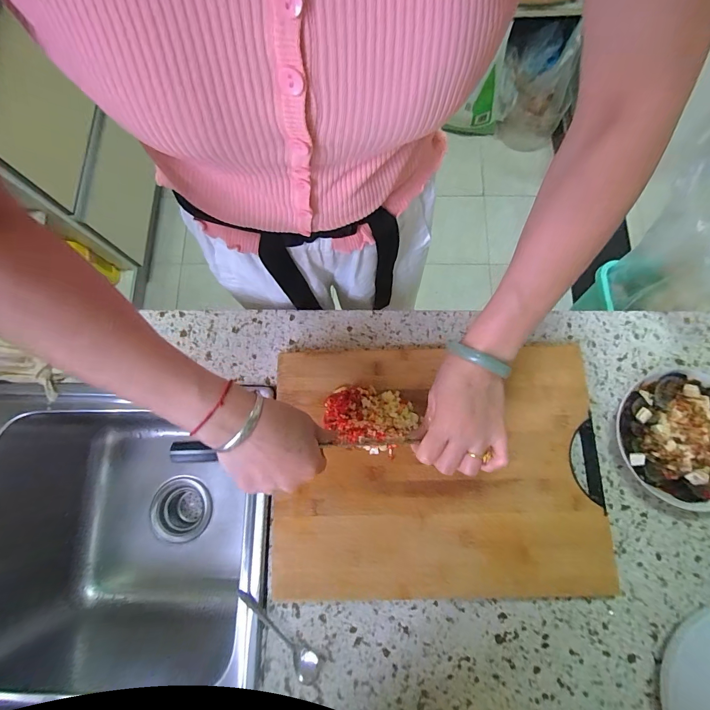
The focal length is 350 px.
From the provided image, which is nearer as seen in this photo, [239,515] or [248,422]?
[248,422]

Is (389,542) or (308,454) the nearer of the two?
(308,454)

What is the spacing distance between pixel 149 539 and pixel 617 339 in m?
0.85

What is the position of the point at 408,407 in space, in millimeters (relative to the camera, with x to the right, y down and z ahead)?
(67, 67, 445)

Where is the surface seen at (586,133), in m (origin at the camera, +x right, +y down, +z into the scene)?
(0.176, -0.169, 0.269)

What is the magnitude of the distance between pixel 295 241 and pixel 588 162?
0.874 feet

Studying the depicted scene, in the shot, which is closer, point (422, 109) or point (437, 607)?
point (422, 109)

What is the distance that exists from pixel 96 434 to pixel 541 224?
0.75 m

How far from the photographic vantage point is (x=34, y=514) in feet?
1.79

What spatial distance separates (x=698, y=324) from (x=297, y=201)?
56.7 cm

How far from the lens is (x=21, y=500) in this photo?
0.53 metres

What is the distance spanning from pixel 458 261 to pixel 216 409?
1.30 meters

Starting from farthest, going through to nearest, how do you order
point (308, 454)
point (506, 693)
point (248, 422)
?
point (506, 693) > point (308, 454) > point (248, 422)

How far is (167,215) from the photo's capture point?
1395 mm

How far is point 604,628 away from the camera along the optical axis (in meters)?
0.42

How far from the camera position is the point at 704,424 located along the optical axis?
0.42 m

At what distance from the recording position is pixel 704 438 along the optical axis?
41.5cm

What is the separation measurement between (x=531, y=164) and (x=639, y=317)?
122.1 cm

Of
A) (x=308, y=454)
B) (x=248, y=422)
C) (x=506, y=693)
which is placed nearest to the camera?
(x=248, y=422)

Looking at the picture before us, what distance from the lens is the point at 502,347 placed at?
0.34 meters

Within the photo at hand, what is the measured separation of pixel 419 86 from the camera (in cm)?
21.9

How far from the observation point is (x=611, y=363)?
48.3 cm

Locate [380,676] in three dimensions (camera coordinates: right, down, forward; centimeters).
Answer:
(2.9, 36.9, 40.6)
